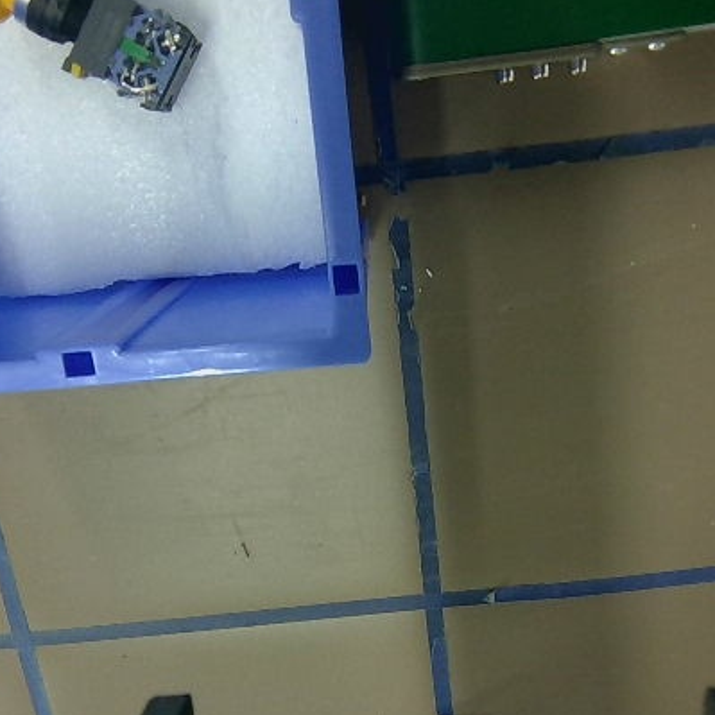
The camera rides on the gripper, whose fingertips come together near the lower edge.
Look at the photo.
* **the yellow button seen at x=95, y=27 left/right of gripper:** left
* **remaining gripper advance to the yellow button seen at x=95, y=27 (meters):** 0.195
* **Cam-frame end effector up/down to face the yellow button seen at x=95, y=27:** up
